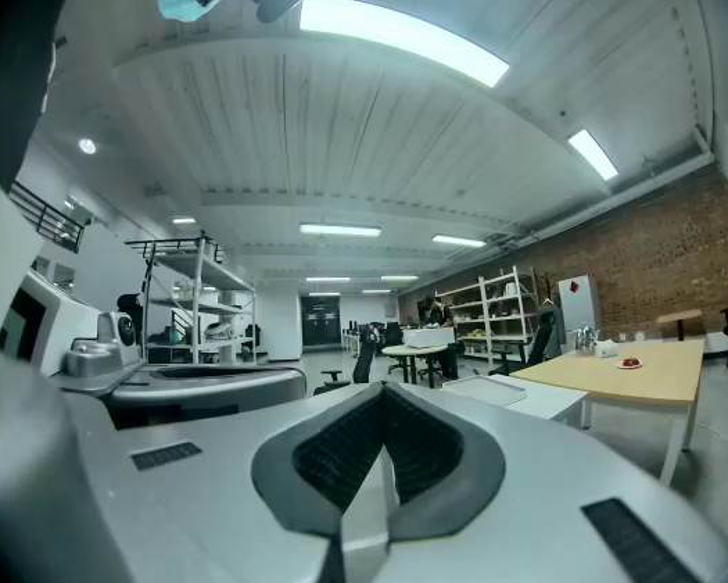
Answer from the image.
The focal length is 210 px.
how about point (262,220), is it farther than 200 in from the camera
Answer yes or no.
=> No.
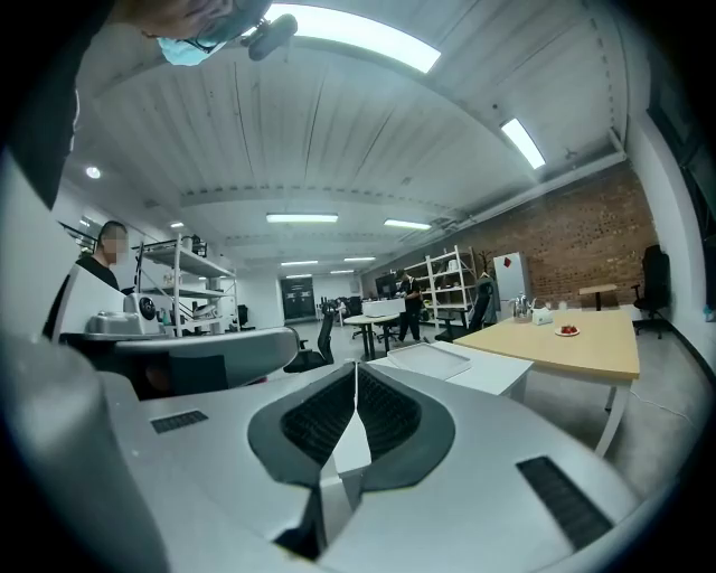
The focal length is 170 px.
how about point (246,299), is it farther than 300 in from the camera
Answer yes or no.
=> No.
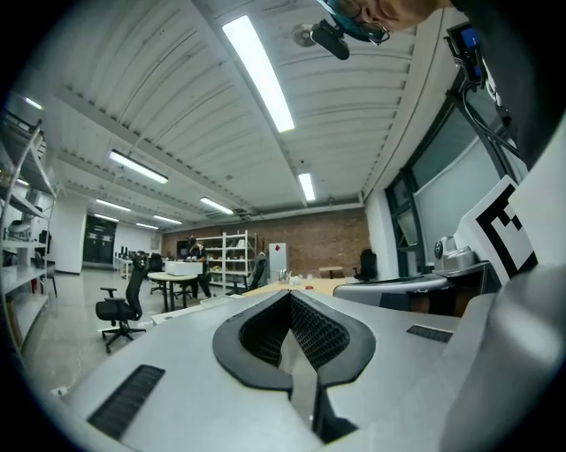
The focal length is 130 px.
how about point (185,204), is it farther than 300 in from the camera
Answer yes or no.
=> No.
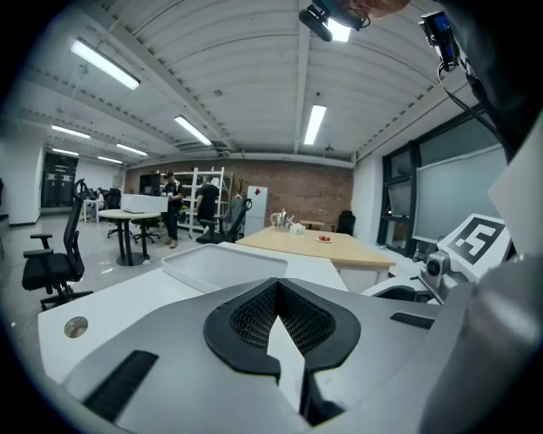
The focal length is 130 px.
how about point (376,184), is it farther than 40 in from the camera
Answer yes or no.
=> Yes.
